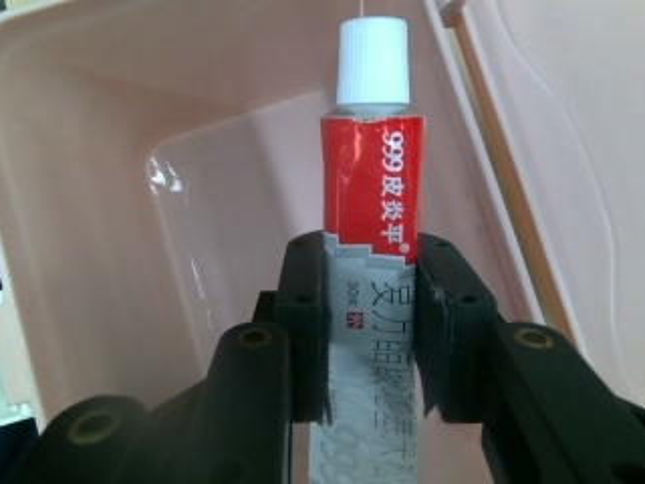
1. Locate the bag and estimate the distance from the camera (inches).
I don't see any bag in this image.
2. Kindly provide the distance between the spot at pixel column 196, row 188 and the tube near column 375, row 192. [inches] Answer in a sentence.
Between the spot at pixel column 196, row 188 and the tube near column 375, row 192, the distance is 8.0 inches.
